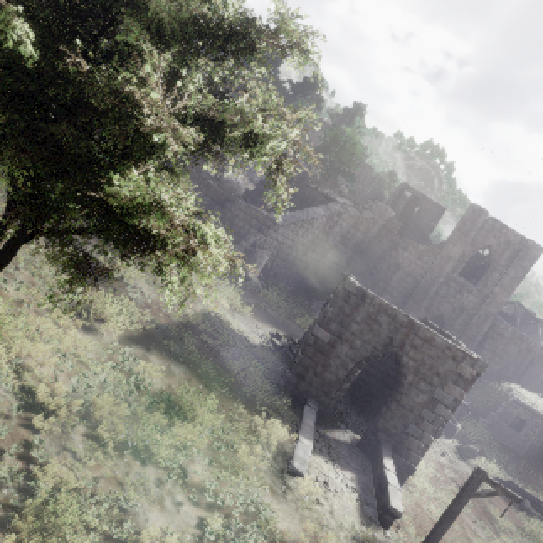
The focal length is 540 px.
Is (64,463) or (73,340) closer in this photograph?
(64,463)

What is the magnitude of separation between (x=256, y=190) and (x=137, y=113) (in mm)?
40063

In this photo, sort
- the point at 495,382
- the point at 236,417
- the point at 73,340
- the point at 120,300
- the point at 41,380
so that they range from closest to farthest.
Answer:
the point at 41,380 → the point at 73,340 → the point at 236,417 → the point at 120,300 → the point at 495,382

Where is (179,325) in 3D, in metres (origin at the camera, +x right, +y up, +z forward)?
(-3.08, -1.84, 18.17)

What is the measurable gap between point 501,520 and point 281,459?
1436cm

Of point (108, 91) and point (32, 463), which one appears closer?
point (108, 91)

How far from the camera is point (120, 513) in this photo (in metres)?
10.2

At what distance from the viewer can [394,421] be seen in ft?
64.7

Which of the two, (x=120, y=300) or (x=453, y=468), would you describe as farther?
(x=453, y=468)

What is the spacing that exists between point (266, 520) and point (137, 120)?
29.5 ft

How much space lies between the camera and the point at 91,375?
44.3ft

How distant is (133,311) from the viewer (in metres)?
17.5

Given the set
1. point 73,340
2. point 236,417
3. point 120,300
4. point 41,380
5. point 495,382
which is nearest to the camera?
point 41,380

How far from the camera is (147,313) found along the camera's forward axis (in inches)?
700

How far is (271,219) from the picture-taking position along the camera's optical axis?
3289cm

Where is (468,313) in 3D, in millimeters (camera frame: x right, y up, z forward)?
(14590, -3155, 39123)

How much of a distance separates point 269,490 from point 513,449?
925 inches

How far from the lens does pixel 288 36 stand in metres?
10.3

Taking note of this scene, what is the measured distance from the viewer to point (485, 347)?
39.1 m

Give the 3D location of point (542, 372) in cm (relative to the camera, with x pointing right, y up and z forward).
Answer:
(1984, -741, 3831)

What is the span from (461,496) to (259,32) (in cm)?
1345

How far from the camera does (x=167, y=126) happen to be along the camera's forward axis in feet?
28.9

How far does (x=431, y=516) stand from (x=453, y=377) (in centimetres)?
527
